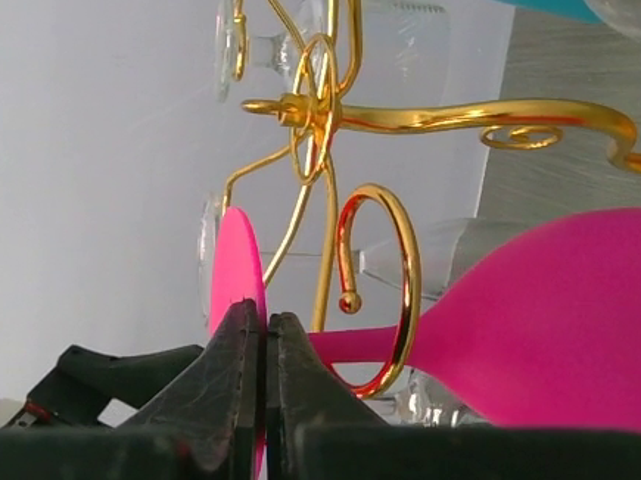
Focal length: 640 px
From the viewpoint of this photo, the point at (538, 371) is 15.3 cm away.
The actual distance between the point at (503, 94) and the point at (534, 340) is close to 60.8 cm.
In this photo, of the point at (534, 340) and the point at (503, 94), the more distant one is the point at (503, 94).
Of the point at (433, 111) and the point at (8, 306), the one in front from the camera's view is the point at (433, 111).
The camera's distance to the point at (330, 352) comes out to 14.2 cm.
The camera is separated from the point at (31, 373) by 72.4 cm.
